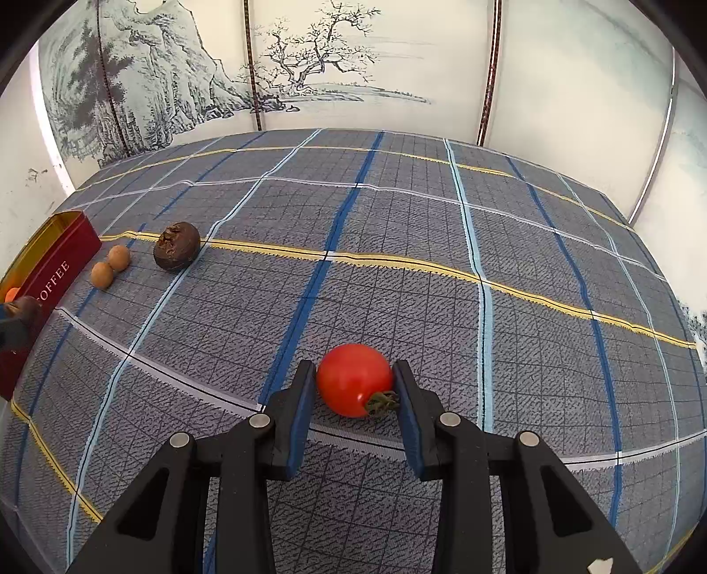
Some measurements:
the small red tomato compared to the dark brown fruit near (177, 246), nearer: small red tomato
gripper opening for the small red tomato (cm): 3.0
